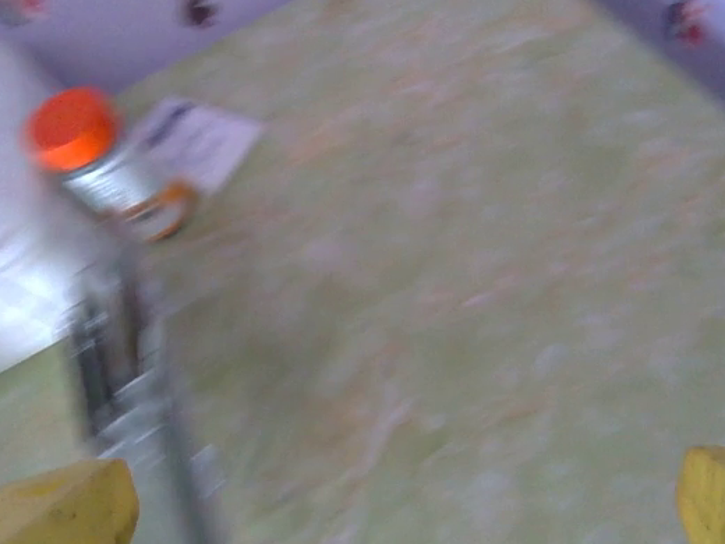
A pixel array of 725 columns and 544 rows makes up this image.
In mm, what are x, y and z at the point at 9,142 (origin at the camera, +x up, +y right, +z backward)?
(83, -227, -359)

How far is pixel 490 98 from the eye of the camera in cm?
39.8

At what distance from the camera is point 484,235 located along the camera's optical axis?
34.6 centimetres

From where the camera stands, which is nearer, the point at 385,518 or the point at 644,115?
the point at 385,518

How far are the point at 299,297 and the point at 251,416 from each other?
0.263 feet

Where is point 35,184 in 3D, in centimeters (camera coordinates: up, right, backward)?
(5.3, -19.9, -34.0)

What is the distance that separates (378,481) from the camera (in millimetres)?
293

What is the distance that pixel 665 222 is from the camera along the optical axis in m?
0.317

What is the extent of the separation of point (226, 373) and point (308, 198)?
0.444ft

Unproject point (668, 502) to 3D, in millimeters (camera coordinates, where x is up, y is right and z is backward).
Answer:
(-111, 147, -251)

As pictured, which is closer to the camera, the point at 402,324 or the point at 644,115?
the point at 402,324

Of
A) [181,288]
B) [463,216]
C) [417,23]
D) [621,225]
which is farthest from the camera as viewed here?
[417,23]

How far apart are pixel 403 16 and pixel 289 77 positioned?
11.3 cm

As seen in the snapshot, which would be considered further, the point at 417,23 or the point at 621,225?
the point at 417,23

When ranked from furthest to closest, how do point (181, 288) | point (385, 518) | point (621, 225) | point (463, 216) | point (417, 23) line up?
point (417, 23)
point (181, 288)
point (463, 216)
point (621, 225)
point (385, 518)

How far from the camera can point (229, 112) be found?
0.465m

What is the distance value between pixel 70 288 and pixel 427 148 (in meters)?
0.257

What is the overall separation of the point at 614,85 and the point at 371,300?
0.761 feet

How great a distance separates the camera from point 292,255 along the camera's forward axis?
0.378 meters

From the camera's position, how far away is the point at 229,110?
0.466 m

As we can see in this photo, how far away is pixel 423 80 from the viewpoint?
426 mm

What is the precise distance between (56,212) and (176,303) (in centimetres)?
9.3

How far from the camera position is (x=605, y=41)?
396 millimetres
